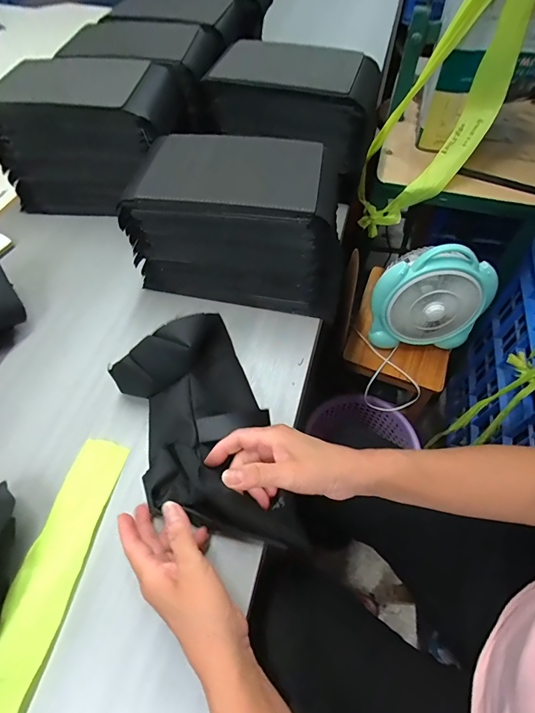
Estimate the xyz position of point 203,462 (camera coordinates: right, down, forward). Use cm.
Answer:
(-6.6, 10.9, 39.6)

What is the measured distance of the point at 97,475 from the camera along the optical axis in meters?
0.429

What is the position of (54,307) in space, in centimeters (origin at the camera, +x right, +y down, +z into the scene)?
(-31.0, -7.1, 55.1)

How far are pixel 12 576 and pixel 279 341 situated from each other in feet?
1.277

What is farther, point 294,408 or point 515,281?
point 515,281

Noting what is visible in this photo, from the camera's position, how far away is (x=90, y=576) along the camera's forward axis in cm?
37.3

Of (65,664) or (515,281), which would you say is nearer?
(65,664)

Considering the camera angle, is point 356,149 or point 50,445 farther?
point 356,149

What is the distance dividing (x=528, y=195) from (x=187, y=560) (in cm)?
77.4

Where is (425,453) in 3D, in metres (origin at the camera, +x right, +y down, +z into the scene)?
(0.151, 0.093, 0.371)

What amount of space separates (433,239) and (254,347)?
1.278m

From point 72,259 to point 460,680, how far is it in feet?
2.433

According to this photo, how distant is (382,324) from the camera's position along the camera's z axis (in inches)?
32.45

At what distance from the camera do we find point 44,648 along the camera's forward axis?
0.343 metres

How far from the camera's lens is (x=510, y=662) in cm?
34.7

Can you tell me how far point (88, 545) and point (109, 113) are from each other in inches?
22.12

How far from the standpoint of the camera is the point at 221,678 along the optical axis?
277mm

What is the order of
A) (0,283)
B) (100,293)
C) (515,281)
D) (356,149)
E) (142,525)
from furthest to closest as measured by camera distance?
1. (515,281)
2. (356,149)
3. (100,293)
4. (0,283)
5. (142,525)

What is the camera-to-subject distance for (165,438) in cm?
41.7

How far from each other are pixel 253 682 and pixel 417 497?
0.687 ft

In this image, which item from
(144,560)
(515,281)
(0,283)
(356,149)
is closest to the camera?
(144,560)

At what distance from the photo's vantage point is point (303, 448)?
36.0cm

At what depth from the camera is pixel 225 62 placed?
2.244 feet
